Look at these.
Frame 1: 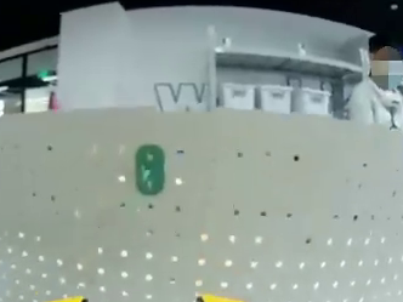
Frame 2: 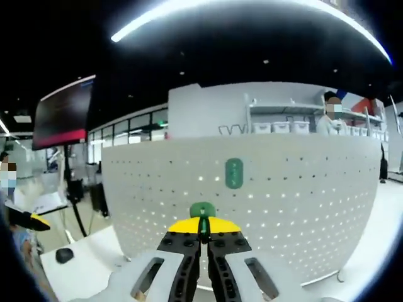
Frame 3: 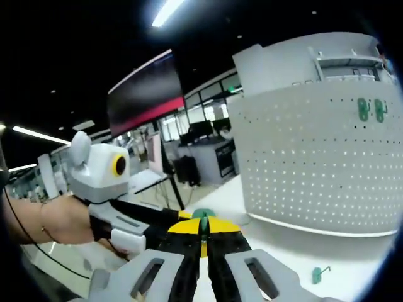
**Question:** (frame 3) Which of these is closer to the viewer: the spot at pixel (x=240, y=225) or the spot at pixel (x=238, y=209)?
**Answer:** the spot at pixel (x=240, y=225)

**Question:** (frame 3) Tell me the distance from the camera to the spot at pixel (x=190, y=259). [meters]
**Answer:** 0.05 m

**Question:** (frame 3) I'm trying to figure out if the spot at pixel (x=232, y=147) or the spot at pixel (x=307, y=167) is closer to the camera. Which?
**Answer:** the spot at pixel (x=307, y=167)

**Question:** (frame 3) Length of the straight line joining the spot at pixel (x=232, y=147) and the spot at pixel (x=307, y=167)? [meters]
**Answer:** 2.53 m

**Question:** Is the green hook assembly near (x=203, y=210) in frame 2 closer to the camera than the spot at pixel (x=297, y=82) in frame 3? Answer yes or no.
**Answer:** yes

